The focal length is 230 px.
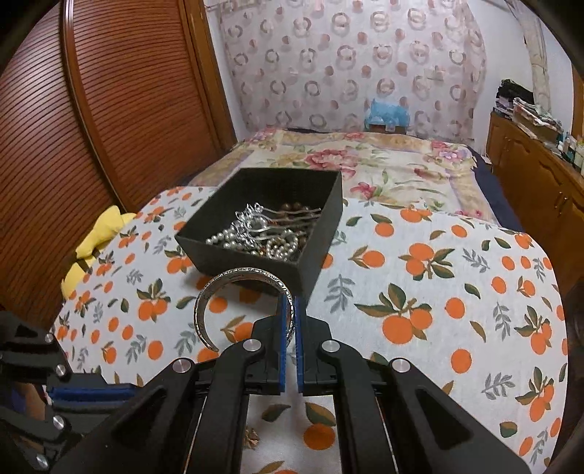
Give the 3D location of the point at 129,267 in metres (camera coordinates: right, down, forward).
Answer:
(-0.233, 0.031, 0.263)

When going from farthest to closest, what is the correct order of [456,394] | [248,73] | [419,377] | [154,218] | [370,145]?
[248,73], [370,145], [154,218], [456,394], [419,377]

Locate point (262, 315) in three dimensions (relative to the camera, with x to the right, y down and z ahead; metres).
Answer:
(-0.024, 0.060, 0.186)

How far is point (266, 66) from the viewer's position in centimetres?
153.8

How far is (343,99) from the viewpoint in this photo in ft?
5.242

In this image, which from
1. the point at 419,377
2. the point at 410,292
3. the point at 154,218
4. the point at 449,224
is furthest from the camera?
the point at 154,218

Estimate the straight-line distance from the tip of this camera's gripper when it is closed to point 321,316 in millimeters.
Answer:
57

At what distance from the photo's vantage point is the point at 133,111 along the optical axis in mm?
653

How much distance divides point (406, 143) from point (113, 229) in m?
1.361

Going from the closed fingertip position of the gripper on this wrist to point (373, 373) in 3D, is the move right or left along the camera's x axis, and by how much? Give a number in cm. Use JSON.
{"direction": "right", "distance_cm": 2.9}

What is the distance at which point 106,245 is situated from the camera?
509 millimetres

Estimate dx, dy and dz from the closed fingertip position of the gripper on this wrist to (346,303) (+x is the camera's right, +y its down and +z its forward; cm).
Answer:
(4.6, 1.2, 5.1)

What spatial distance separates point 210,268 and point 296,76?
2014 mm

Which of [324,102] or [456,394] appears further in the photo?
[324,102]

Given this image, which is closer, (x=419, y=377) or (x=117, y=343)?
(x=419, y=377)

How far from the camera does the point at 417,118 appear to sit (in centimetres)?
144.6

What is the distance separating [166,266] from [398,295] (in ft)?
0.849

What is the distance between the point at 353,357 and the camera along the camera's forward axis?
0.072 m

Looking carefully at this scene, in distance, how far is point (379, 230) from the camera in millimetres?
230

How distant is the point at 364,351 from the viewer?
149mm

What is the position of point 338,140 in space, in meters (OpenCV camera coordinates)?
(0.270, -0.593, 1.148)

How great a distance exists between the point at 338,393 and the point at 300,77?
6.957 feet

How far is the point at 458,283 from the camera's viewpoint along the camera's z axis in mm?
166

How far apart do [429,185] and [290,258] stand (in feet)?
2.666

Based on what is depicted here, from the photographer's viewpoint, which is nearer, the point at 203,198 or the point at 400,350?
the point at 400,350

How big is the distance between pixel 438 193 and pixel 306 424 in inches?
33.90

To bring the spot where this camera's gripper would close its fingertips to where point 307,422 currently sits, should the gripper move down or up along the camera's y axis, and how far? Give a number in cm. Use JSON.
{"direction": "down", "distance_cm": 8.4}
